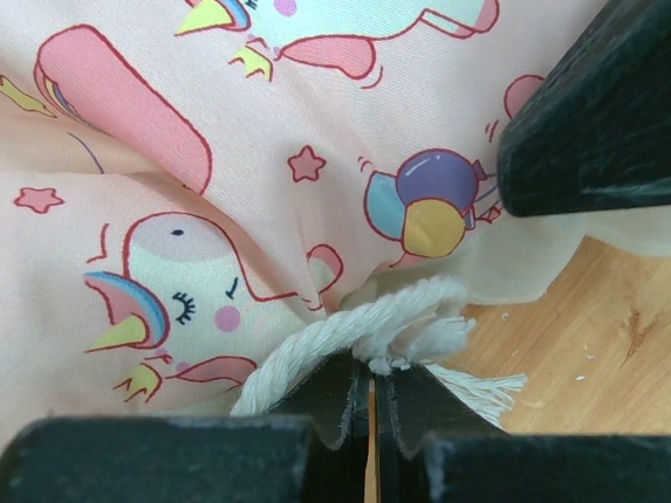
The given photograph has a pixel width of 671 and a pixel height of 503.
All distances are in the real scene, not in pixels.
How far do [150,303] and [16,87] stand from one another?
0.156 feet

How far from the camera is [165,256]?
0.082 meters

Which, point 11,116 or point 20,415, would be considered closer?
point 20,415

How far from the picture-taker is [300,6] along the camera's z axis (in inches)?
3.51

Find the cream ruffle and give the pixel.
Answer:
(546,256)

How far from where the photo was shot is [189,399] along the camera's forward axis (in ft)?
0.291

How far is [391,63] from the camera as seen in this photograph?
0.301ft

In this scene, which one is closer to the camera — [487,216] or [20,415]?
[20,415]

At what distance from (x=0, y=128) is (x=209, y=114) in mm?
56

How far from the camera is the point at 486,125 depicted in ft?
0.305

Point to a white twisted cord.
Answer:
(336, 335)

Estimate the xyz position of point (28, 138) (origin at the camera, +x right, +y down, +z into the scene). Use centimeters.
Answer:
(-6.1, -2.2, 10.6)

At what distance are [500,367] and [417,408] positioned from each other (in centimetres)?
14.0

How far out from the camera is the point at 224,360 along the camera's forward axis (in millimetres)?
87

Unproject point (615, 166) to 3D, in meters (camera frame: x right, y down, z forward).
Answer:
(0.041, -0.012, 0.071)

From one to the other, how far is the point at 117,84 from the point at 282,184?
0.030 m

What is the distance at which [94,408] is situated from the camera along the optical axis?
8.1cm

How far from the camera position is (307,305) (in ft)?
0.295
